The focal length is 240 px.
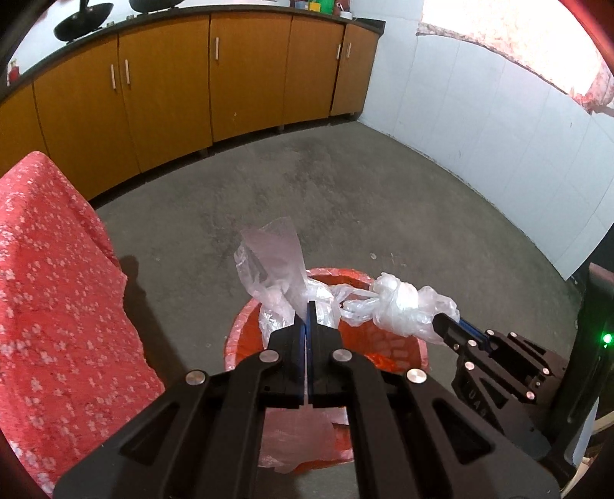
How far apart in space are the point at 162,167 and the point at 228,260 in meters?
0.71

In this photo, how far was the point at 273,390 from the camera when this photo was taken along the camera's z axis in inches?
2.65

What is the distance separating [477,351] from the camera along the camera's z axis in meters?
0.12

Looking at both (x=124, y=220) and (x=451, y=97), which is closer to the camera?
(x=124, y=220)

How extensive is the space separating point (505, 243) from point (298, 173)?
111.3 cm

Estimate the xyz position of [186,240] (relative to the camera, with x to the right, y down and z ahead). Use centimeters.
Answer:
(-39.7, -2.8, 71.3)

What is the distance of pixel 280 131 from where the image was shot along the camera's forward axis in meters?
1.28

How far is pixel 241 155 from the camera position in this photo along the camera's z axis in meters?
1.08

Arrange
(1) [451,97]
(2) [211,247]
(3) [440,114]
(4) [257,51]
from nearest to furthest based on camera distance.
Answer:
(2) [211,247] < (4) [257,51] < (1) [451,97] < (3) [440,114]

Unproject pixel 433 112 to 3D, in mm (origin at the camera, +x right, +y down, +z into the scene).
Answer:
(801, -866, 1152)

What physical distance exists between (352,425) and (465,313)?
793 millimetres

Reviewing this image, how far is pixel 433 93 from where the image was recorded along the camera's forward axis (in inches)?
42.32

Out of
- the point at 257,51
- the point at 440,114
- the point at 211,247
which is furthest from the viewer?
the point at 440,114

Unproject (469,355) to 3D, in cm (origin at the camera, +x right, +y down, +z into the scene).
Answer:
(10.8, 7.1, 11.8)

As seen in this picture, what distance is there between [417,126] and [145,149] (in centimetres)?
157.1

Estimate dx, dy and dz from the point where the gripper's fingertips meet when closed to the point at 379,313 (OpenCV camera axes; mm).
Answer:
(67, 24, 74)

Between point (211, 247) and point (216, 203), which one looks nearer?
point (211, 247)

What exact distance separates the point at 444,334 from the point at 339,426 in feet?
0.89

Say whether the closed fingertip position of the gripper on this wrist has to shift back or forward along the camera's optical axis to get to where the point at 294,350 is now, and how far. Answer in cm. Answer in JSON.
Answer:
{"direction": "back", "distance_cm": 4.2}

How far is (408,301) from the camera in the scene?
0.19 m

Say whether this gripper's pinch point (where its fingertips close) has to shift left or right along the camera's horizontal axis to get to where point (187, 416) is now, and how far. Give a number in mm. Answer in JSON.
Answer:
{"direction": "left", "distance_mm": 34}

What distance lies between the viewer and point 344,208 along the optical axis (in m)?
0.89

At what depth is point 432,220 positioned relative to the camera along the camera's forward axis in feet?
3.02

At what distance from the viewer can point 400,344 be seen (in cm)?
33.4

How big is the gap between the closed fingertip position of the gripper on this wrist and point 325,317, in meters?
0.01

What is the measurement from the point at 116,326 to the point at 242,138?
119.0cm

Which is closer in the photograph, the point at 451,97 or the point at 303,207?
the point at 303,207
